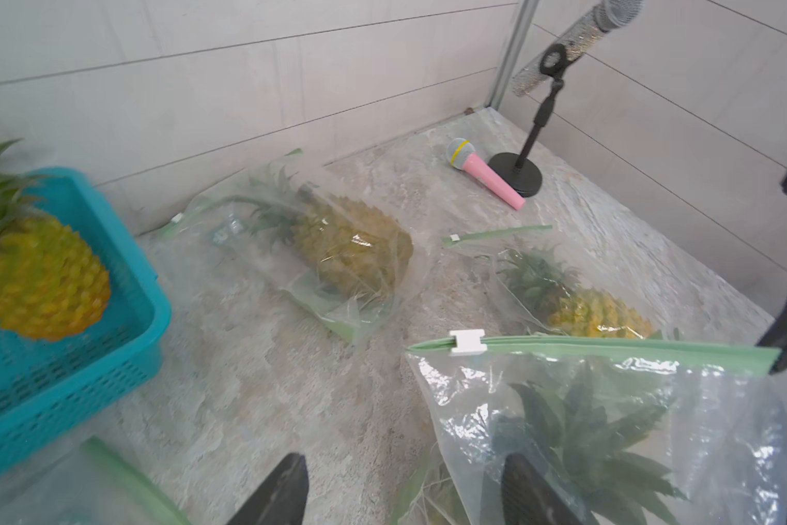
### Sideways adjustment for the pineapple at [24, 266]? Tell me briefly.
Close to 33.5 cm left.

### Tell me how much farther the gripper must advance to line up with the pineapple at [24, 266]. Tell me briefly.
Roughly 20.8 cm ahead of the tips.

